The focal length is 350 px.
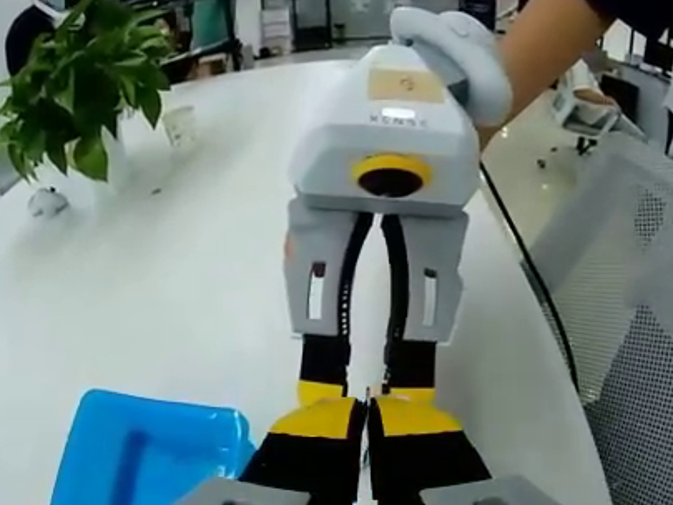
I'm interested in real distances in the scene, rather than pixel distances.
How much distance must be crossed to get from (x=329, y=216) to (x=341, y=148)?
58mm

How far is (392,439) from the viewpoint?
3.23 inches

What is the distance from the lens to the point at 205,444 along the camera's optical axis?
193 millimetres

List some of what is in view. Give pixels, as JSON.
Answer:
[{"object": "potted plant", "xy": [75, 88]}]

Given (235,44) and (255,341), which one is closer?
(255,341)

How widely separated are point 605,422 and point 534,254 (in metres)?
0.181

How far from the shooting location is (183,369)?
255mm

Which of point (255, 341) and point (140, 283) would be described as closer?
point (255, 341)

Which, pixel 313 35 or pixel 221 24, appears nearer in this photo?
pixel 221 24

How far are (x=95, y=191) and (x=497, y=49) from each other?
68.3 centimetres

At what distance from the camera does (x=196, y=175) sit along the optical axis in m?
0.545

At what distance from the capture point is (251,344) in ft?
0.895

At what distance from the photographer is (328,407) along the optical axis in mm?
108

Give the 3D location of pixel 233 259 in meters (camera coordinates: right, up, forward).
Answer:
(-0.109, -0.008, 0.360)

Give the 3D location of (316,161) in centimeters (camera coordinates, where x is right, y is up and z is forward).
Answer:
(-0.7, 3.1, 11.7)

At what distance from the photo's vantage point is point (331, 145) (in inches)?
4.29

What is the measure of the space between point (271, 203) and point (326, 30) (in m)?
6.088

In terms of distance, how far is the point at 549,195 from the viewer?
1826 millimetres
